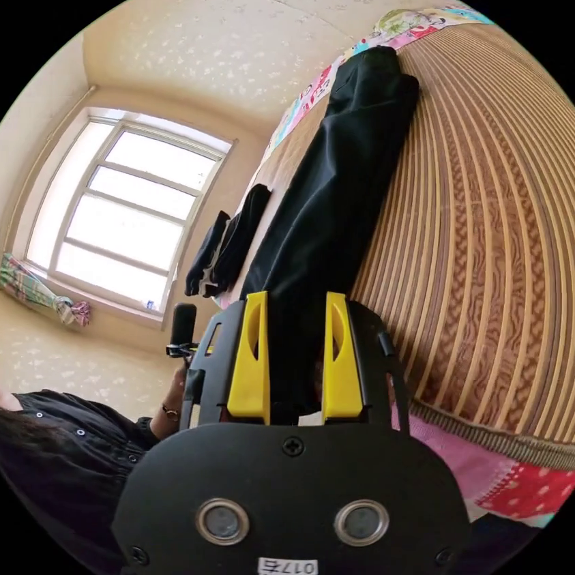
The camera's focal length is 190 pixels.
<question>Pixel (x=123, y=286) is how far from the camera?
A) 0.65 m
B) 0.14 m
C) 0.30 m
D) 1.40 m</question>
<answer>D) 1.40 m</answer>
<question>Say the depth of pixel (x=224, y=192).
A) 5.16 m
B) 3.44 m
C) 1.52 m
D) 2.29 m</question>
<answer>C) 1.52 m</answer>
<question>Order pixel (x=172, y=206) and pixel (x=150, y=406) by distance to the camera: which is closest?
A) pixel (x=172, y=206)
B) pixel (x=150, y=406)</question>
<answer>B) pixel (x=150, y=406)</answer>
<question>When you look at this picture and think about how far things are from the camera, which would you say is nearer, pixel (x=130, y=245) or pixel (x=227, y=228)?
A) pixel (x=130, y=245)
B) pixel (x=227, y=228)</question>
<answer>B) pixel (x=227, y=228)</answer>
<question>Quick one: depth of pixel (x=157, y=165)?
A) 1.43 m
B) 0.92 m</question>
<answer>A) 1.43 m</answer>
